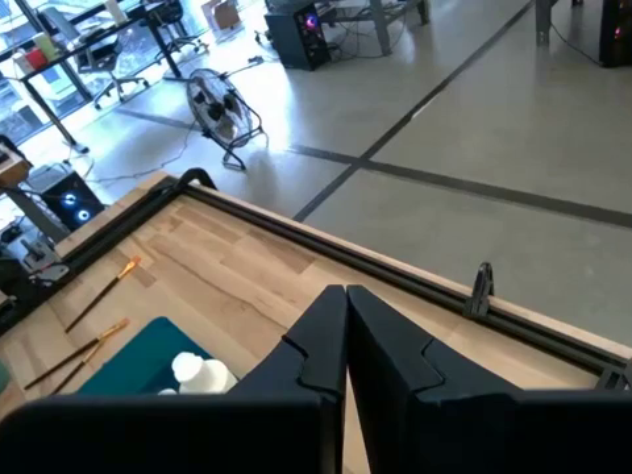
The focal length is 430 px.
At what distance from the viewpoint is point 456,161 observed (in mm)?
2126

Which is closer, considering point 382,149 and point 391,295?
point 391,295

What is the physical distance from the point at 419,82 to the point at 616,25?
1.094 meters

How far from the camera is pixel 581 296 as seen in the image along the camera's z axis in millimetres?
1408

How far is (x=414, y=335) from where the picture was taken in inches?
3.03

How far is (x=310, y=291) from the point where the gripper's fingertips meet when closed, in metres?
0.519

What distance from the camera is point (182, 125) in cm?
366.8

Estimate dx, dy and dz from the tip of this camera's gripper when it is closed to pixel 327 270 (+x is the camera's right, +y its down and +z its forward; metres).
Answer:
(0.007, 0.032, 0.536)

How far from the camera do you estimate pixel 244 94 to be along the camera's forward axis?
381.0 centimetres

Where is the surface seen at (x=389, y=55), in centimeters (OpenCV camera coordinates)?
(57.2, -142.3, 335.4)

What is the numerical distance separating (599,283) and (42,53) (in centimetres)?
418.3

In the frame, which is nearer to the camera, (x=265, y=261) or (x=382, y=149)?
(x=265, y=261)

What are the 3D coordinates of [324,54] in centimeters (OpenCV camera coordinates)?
(7.0, -154.1, 360.6)

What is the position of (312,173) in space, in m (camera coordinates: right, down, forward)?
(-0.021, -0.367, 2.463)

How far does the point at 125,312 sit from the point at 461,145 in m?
1.932

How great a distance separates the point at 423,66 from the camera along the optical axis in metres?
3.030

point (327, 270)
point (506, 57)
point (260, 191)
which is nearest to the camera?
point (327, 270)

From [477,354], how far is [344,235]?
4.997 ft

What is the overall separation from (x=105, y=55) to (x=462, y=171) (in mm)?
4082

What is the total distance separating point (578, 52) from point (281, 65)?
96.91 inches

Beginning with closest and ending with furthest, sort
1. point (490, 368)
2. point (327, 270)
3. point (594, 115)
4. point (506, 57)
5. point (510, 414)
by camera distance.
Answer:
1. point (510, 414)
2. point (490, 368)
3. point (327, 270)
4. point (594, 115)
5. point (506, 57)

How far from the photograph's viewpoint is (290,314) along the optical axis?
23.81 inches

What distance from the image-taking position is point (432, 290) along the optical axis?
0.544 m

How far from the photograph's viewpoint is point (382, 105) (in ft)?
9.186

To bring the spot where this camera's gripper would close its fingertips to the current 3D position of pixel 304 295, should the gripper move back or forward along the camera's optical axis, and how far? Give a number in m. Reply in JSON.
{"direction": "forward", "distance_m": 0.512}

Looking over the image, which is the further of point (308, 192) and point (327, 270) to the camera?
point (308, 192)

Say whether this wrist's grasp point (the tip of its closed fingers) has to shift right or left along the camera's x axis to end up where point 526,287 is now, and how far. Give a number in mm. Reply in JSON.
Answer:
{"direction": "right", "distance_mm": 721}
